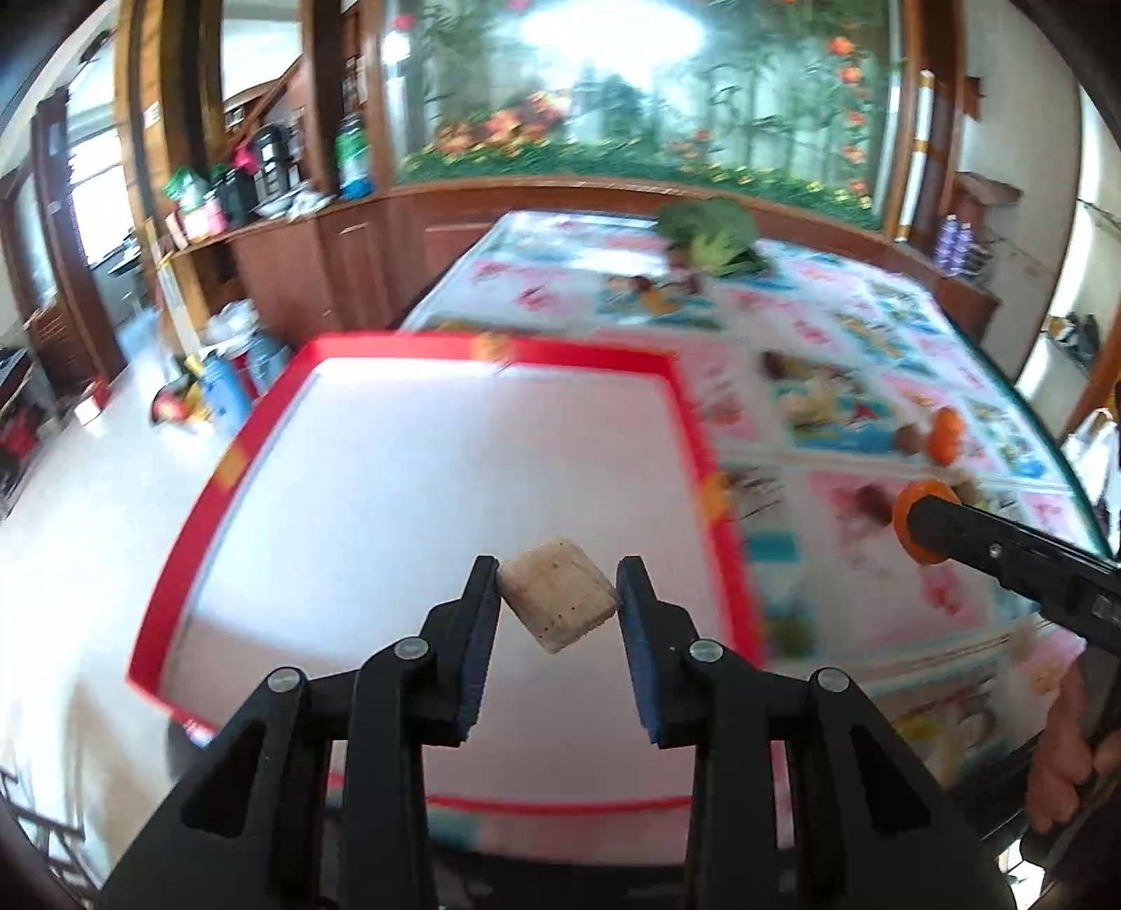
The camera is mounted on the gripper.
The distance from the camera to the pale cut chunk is 10.1cm.
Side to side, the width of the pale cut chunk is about 2.3cm.
